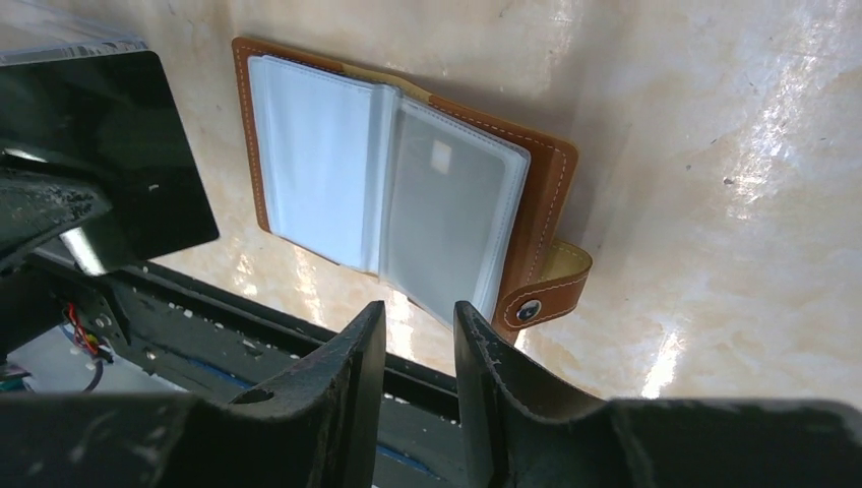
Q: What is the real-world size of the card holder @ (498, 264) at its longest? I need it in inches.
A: 6.8 in.
